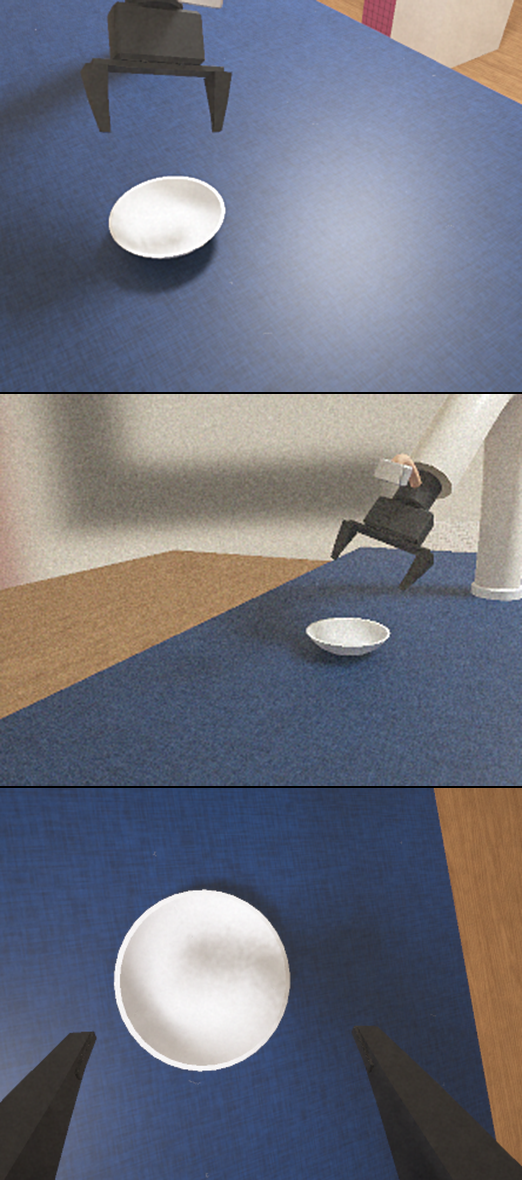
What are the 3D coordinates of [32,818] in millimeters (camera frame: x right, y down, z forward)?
(-144, -103, 181)

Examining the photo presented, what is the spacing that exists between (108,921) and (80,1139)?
137 mm

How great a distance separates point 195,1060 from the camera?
7.98 inches

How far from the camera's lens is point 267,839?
24.6 cm

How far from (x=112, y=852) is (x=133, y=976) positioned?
8.6 centimetres

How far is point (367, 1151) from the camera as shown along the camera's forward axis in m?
0.284

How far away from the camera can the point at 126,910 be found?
8.05 inches

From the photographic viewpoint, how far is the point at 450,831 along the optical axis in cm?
151.4

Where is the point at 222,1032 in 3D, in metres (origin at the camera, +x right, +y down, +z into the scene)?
(-0.028, 0.033, 0.224)

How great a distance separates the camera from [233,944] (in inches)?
9.04

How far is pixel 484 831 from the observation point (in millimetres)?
1604

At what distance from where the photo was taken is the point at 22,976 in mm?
181

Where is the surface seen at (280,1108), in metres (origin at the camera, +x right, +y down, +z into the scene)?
(0.013, 0.093, 0.252)

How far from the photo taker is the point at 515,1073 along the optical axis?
5.461 ft
